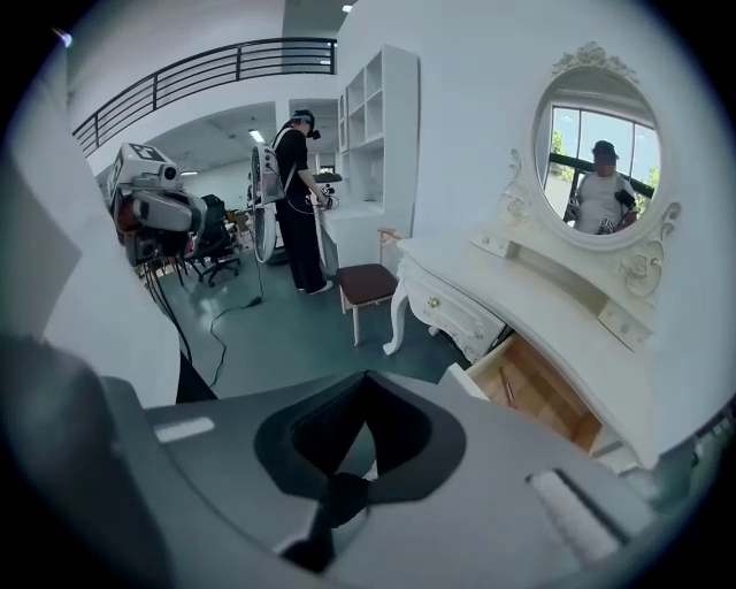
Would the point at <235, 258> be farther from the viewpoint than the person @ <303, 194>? Yes
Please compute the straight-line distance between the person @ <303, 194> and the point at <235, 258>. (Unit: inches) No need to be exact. 72 inches
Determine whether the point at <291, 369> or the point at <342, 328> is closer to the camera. The point at <291, 369>
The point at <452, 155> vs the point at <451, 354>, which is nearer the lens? The point at <452, 155>
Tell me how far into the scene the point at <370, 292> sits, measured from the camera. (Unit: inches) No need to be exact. 39 inches
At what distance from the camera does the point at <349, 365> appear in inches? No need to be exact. 44 inches
